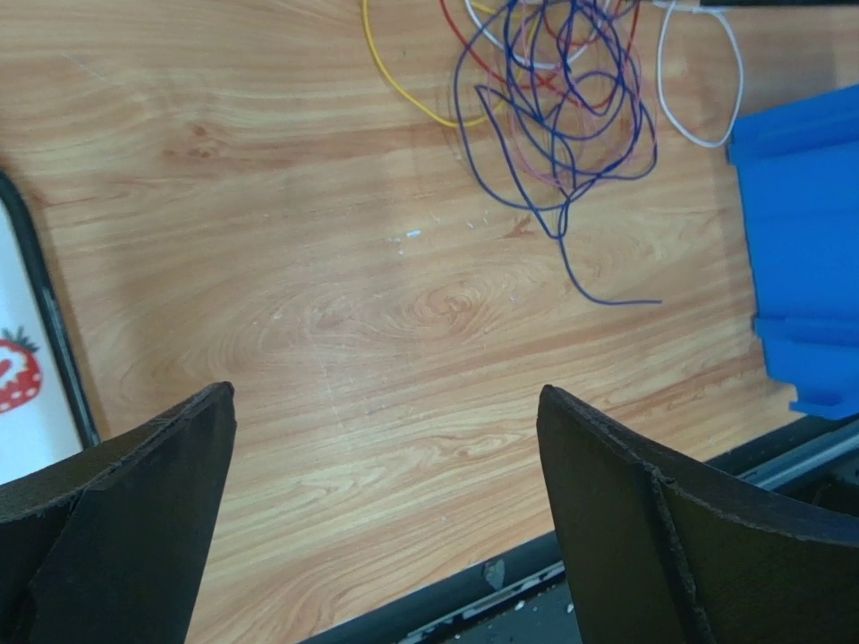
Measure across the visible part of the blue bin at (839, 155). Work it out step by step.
Actual size ≈ 22.1 cm
Opposite edges: (840, 89), (840, 417)
Size in pixels = 417 - 89 = 328 px
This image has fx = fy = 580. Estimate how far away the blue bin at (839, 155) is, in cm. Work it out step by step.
Distance from the camera = focal length · actual size / size in pixels = 580 · 22.1 / 328 = 39.1 cm
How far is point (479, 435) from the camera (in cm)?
36.2
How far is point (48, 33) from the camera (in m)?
0.256
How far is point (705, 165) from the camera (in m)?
0.424
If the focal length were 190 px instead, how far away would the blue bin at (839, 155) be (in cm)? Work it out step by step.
Distance from the camera = focal length · actual size / size in pixels = 190 · 22.1 / 328 = 12.8 cm
